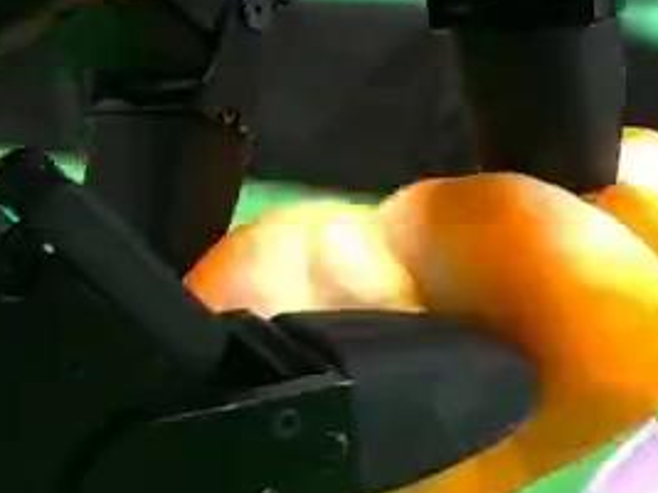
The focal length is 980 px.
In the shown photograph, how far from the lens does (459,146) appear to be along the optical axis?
1054 millimetres

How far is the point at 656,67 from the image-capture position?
3.110 ft

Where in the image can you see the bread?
(533, 297)

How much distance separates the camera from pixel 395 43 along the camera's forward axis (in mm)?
1029

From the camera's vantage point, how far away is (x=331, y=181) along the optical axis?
110.9cm

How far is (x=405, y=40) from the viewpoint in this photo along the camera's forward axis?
40.32 inches
